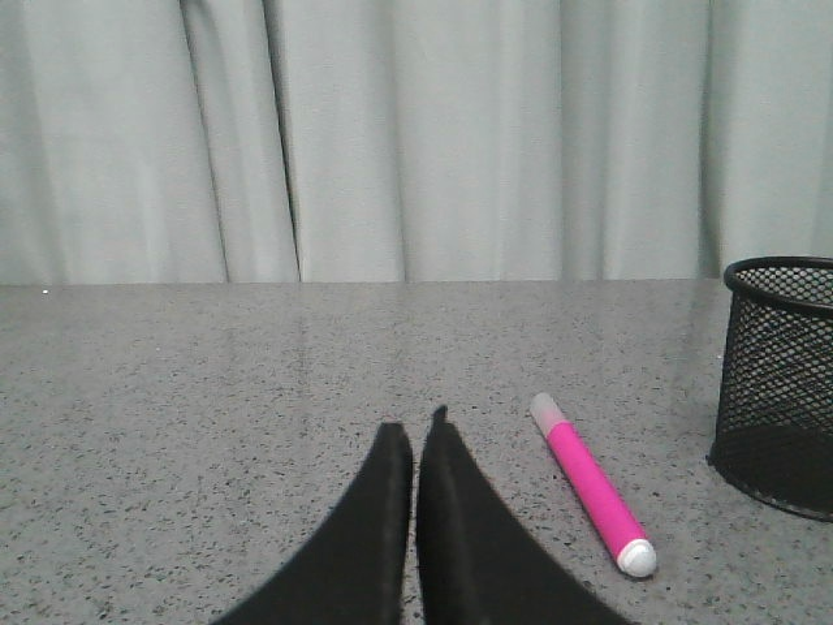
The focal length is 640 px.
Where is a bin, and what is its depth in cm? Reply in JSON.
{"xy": [781, 380], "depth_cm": 28.0}
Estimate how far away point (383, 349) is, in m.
0.47
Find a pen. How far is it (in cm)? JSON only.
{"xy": [592, 486], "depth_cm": 28.4}
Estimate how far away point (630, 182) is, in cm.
60.9
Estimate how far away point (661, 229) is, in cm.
62.8
